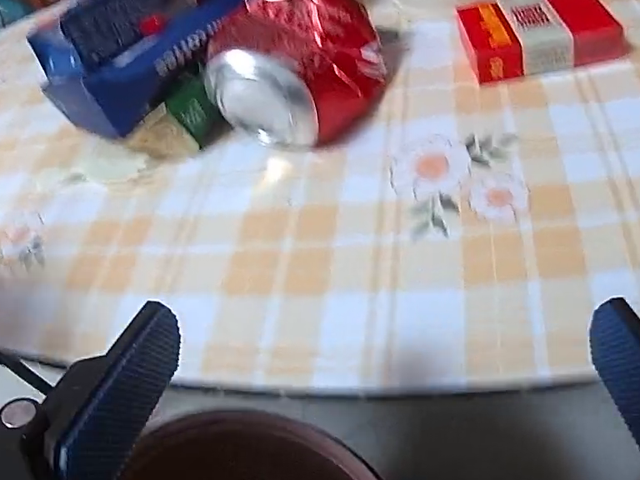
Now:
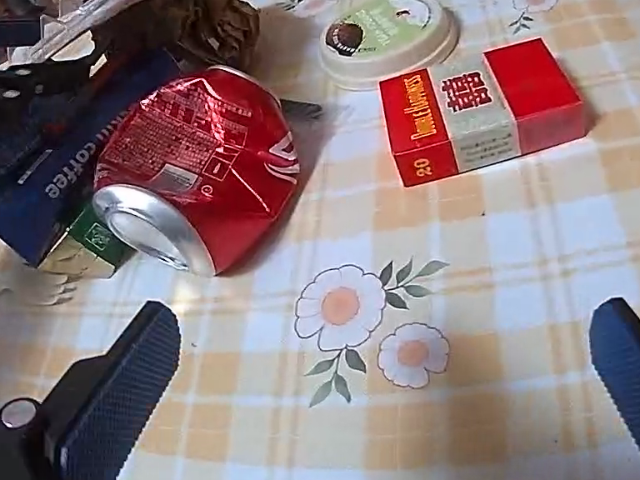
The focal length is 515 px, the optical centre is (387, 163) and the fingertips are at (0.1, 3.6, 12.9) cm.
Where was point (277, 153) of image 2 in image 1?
[368, 56]
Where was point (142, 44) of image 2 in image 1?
out of view
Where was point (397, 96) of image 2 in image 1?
[472, 17]
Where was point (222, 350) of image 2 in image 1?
[319, 204]
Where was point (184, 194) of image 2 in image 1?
[297, 69]
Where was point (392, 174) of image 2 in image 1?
[468, 76]
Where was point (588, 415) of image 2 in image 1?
out of view
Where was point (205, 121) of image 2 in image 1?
[305, 23]
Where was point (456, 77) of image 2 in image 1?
[521, 8]
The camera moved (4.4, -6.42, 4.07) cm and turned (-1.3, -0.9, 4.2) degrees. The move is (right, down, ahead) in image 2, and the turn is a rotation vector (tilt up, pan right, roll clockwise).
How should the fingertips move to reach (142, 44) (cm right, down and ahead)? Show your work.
Same point in image 1: out of view, so can't triangulate
Depth by eye ≈ 29.4 cm
Right of the camera ≈ -15.5 cm
Down from the camera ≈ -7.6 cm
From the fingertips = (right, down, depth) − fingertips = (-15.5, -7.6, 29.4) − (0.1, 3.6, 12.9) = (-15.6, -11.2, 16.5) cm
If I closed now, would that point be between the fingertips? no
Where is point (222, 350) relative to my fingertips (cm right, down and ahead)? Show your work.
Same point in image 1: (319, 204)
Lens distortion: too large to triangulate
Depth by eye ≈ 20.2 cm
Right of the camera ≈ -7.1 cm
Down from the camera ≈ 8.0 cm
From the fingertips = (right, down, depth) − fingertips = (-7.1, 8.0, 20.2) − (0.1, 3.6, 12.9) = (-7.2, 4.4, 7.3) cm
If I closed now, would that point be between the fingertips? no
